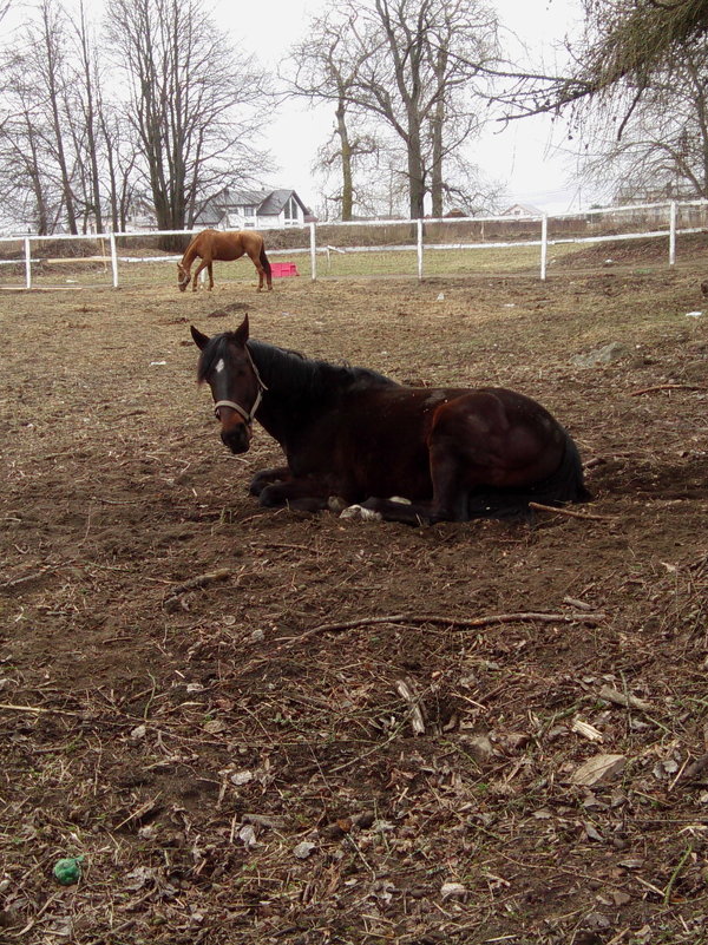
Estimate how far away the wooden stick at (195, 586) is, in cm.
421.9
